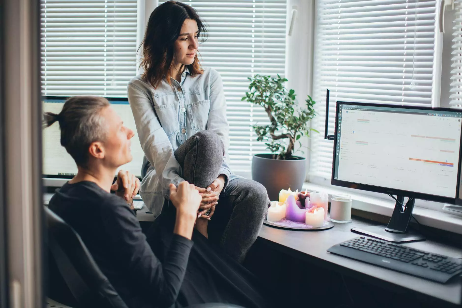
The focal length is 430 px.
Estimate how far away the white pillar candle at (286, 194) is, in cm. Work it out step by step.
Edge pixels: (278, 197), (298, 197)
Physical size ≈ 9.1 cm
Size in pixels = 298 - 278 = 20 px
Distance from the camera = focal length · physical size / size in pixels = 430 · 9.1 / 20 = 195.7 cm
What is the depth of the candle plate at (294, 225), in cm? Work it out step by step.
Edge pixels: (263, 224), (334, 225)
Physical size ≈ 30.5 cm
Size in pixels = √((334 - 263)² + (225 - 224)²) = 71 px
Distance from the camera = focal length · physical size / size in pixels = 430 · 30.5 / 71 = 184.7 cm
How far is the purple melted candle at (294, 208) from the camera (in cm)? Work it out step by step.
Edge pixels: (292, 195), (292, 221)
Physical size ≈ 11.7 cm
Size in pixels = 221 - 195 = 26 px
Distance from the camera = focal length · physical size / size in pixels = 430 · 11.7 / 26 = 193.5 cm
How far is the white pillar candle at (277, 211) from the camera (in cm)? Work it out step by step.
Edge pixels: (276, 201), (276, 221)
Physical size ≈ 9.4 cm
Size in pixels = 221 - 201 = 20 px
Distance from the camera = focal length · physical size / size in pixels = 430 · 9.4 / 20 = 202.1 cm
